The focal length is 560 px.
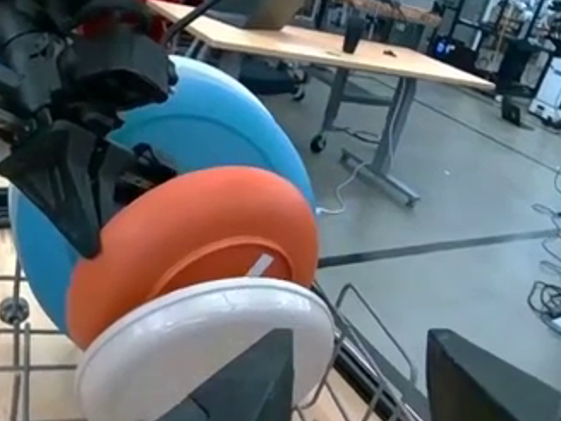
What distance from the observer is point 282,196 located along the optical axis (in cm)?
38.4

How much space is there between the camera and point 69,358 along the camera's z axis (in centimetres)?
52.0

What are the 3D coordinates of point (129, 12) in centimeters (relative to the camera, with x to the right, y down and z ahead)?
(-9.9, -13.0, 38.0)

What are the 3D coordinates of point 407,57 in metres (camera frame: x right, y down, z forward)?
(0.740, -0.882, 3.250)

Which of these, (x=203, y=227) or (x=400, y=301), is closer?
(x=203, y=227)

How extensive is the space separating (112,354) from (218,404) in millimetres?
280

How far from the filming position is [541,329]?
2365 mm

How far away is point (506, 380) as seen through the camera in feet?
0.249

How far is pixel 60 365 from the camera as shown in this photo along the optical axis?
1.674 feet

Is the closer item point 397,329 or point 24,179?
point 24,179

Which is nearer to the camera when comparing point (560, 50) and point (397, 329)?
point (397, 329)

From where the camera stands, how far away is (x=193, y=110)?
0.450 m

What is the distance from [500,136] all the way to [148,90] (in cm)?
525.9

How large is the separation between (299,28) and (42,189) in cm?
300.9

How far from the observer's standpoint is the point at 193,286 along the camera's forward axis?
1.109 ft

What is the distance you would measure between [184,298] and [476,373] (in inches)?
10.63

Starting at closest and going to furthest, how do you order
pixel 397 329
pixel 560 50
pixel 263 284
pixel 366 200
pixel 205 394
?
pixel 205 394 < pixel 263 284 < pixel 397 329 < pixel 366 200 < pixel 560 50

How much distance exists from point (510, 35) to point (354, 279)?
403.2 cm

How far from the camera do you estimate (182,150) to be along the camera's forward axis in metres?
0.453

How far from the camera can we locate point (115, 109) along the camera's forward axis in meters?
0.394

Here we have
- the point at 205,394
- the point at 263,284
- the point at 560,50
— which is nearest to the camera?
the point at 205,394

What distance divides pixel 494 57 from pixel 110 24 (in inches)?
223.95

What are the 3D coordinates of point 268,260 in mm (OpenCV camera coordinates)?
(-8, 35, 382)
